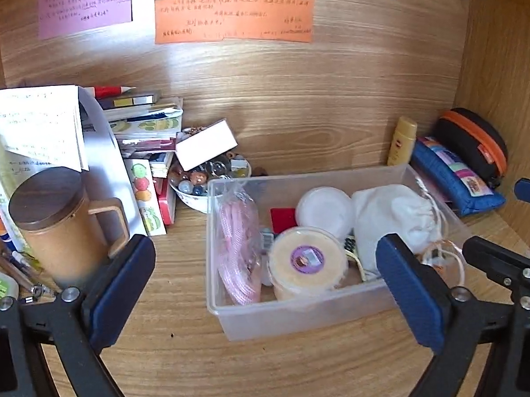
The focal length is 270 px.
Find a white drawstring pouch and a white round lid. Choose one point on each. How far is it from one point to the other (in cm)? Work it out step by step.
White drawstring pouch: pixel (395, 217), depth ≈ 23.8 cm
White round lid: pixel (324, 208), depth ≈ 29.0 cm
Gap in the image plane ≈ 6.0 cm
Depth gap = 29.0 − 23.8 = 5.2 cm
Distance = √(gap in the image plane² + depth gap²) = √(6.0² + 5.2²) = 7.9 cm
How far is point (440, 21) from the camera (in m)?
0.354
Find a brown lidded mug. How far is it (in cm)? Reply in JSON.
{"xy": [57, 228], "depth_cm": 18.0}
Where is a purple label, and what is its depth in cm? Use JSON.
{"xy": [308, 261], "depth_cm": 21.3}
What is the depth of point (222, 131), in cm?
31.3
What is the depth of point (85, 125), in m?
0.208
